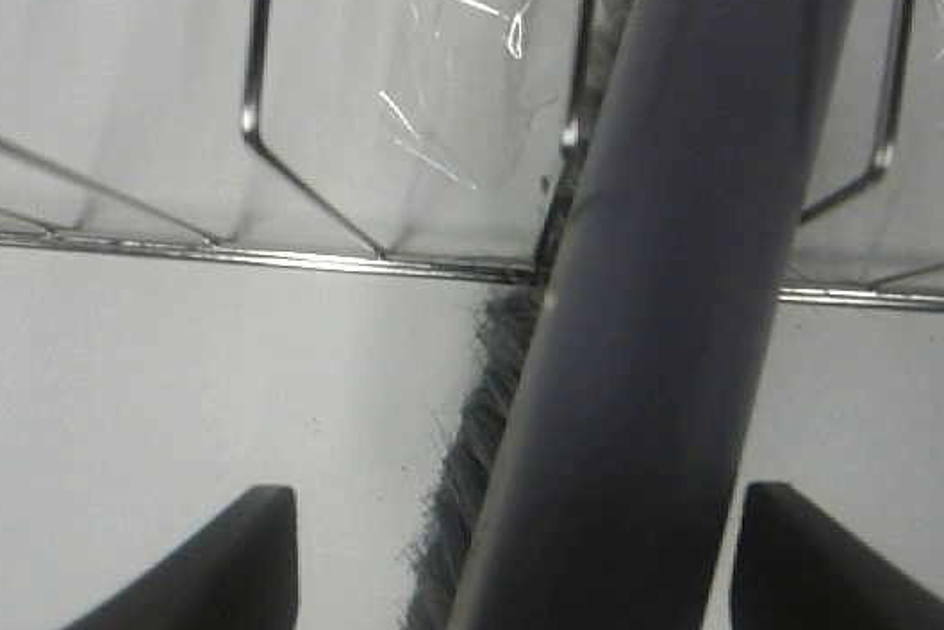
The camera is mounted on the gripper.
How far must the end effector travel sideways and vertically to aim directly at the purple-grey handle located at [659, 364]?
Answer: 0.7 in to the right, then 1.1 in up
